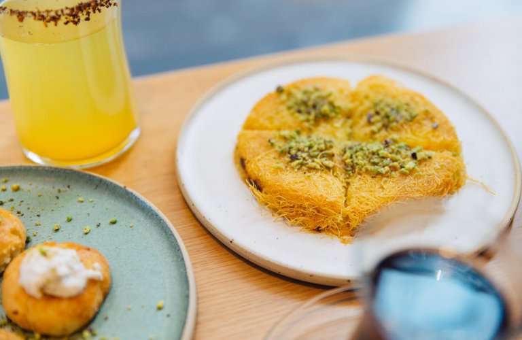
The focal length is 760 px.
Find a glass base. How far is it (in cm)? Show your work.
Location: (90, 160)
Edges: (30, 159), (138, 136)
Span in the image = sqrt((138 - 30)^2 + (159 - 136)^2) = 110 px
Actual span ≈ 7.2 cm
Depth = focal length * actual span / span in the image = 760 * 7.2 / 110 = 49.7 cm
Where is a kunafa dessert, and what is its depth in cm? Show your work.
Location: (346, 151)
Edges: (234, 157), (459, 147)
Span in the image = sqrt((459 - 234)^2 + (157 - 147)^2) = 225 px
Actual span ≈ 14.0 cm
Depth = focal length * actual span / span in the image = 760 * 14.0 / 225 = 47.3 cm
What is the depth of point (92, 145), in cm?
48.1
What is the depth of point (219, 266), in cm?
43.1
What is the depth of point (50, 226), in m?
0.440
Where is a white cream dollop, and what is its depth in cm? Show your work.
Location: (55, 273)
Edges: (20, 270), (102, 275)
Span in the image = sqrt((102 - 20)^2 + (275 - 270)^2) = 82 px
Actual span ≈ 4.2 cm
Depth = focal length * actual span / span in the image = 760 * 4.2 / 82 = 38.9 cm
